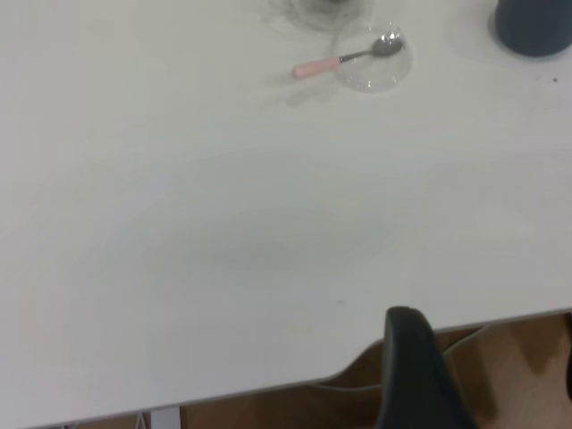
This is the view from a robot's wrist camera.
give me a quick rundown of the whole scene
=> A mostly empty white tabletop seen from above, with a pink-handled spoon resting on a small clear round dish near the top. A dark cylindrical object stands in the upper right corner, partly cut off. Below the table edge there's a brown area, with a dark gripper finger in front of it.
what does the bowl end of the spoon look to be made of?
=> metal
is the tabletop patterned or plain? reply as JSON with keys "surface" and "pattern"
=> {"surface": "tabletop", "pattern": "plain"}
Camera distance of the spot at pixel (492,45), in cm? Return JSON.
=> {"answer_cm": 58.6}
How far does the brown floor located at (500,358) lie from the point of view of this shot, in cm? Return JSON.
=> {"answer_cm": 125.0}
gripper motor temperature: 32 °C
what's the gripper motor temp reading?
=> 32 °C
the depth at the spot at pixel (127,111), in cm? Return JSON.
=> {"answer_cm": 54.9}
